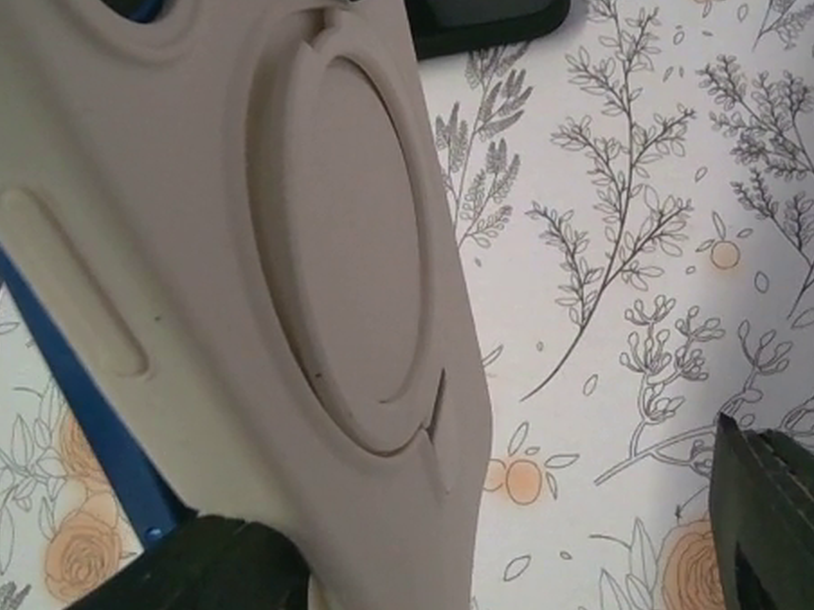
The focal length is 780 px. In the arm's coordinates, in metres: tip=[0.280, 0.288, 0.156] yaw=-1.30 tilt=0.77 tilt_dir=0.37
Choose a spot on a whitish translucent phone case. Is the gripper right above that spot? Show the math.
Whitish translucent phone case: pixel (182, 146)
Going straight down, the gripper lands at: (586, 472)
Offset right in the image ≈ -0.025 m
Offset up in the image ≈ 0.028 m
Image right, in the arm's axes = (cos(yaw), sin(yaw)) = (cos(-1.30), sin(-1.30)) = (0.267, -0.964)
Image up, in the arm's axes = (-sin(yaw), cos(yaw)) = (0.964, 0.267)
Move = offset right × image right + offset up × image up = -0.025 × (0.267, -0.964) + 0.028 × (0.964, 0.267) = (0.020, 0.032) m
New position = tip + move = (0.280, 0.288) + (0.020, 0.032) = (0.300, 0.320) m
Length of the move = √(0.020² + 0.032²) = 0.038 m
Lined up (within 0.02 m)? 0.038 ≥ 0.02, so no
